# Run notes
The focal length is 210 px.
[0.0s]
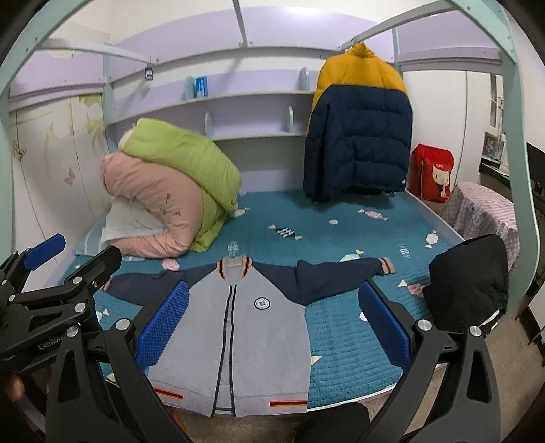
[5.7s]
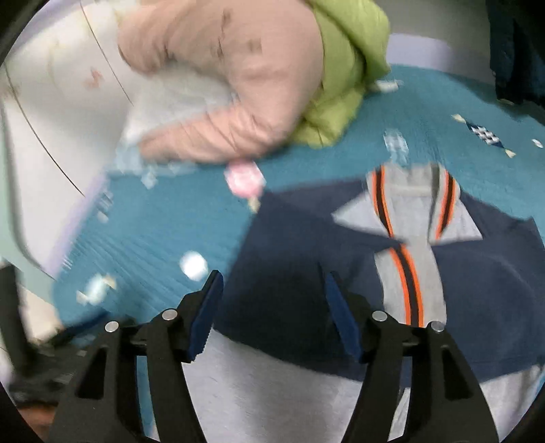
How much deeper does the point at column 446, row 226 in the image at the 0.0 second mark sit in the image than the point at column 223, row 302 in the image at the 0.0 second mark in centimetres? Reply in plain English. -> About 16.1 centimetres.
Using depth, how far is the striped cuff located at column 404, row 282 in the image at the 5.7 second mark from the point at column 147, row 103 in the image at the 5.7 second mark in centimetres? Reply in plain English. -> Estimated: 59.7 centimetres.
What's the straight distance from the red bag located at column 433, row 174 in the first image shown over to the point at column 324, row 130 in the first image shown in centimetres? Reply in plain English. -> 91.7 centimetres or so.
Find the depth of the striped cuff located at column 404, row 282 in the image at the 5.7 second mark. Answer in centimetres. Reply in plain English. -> Roughly 19.0 centimetres from the viewpoint.
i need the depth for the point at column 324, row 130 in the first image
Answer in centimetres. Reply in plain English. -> 81.6 centimetres, roughly.
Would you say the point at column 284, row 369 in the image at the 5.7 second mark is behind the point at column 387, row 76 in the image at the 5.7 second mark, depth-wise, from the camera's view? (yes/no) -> no
